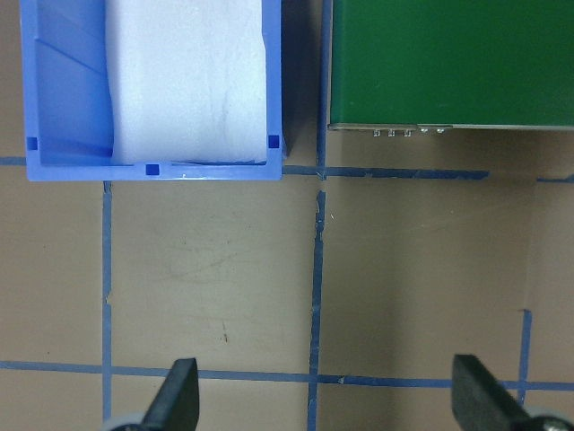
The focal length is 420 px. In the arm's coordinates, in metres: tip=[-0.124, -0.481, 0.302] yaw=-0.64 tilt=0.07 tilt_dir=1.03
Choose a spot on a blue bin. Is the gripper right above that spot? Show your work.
Blue bin: at (66, 93)
Where the gripper would land: (305, 257)
Error right in the image: about -0.205 m
Error up in the image: about 0.160 m
Image right, in the arm's axes = (cos(yaw), sin(yaw)) = (cos(-0.64), sin(-0.64)) = (0.802, -0.597)
Image up, in the arm's axes = (-sin(yaw), cos(yaw)) = (0.597, 0.802)
Move = error right * image right + error up * image up = -0.205 * (0.802, -0.597) + 0.160 * (0.597, 0.802) = (-0.069, 0.251) m
New position = tip + move = (-0.124, -0.481) + (-0.069, 0.251) = (-0.193, -0.230) m
Length of the move = sqrt((-0.069)^2 + 0.251^2) = 0.260 m
Lined up (within 0.02 m)? 0.260 >= 0.02, so no
